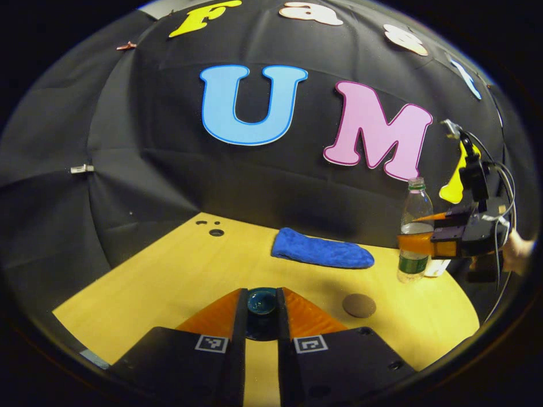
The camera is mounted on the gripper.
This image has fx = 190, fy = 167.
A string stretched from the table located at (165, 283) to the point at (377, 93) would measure 839 millimetres.
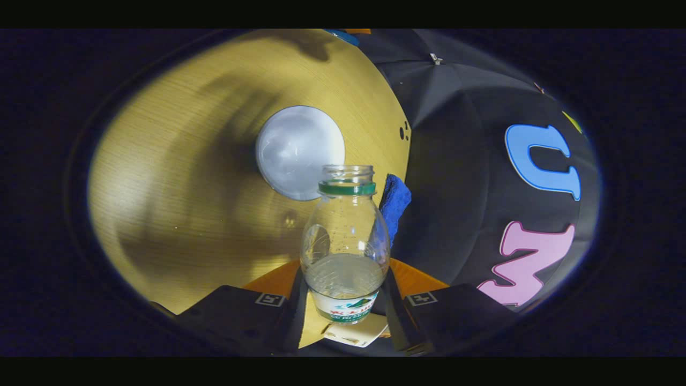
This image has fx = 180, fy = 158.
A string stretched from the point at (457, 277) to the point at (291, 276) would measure 509 millimetres.
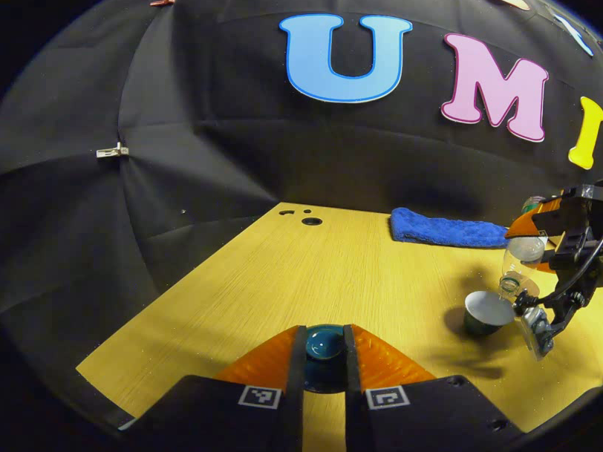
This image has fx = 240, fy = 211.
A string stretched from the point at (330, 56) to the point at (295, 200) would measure 493 millimetres.
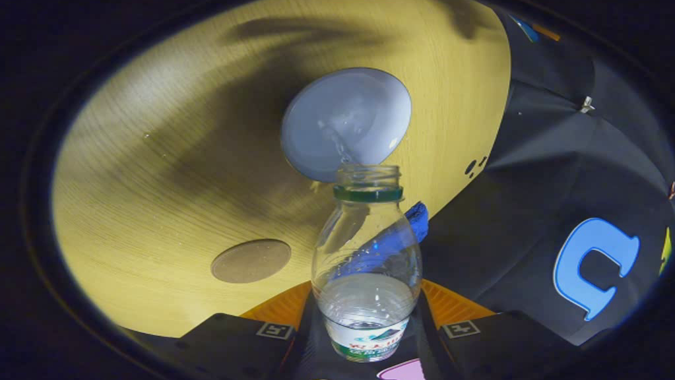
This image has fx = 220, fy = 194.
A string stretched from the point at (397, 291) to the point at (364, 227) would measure 39 millimetres.
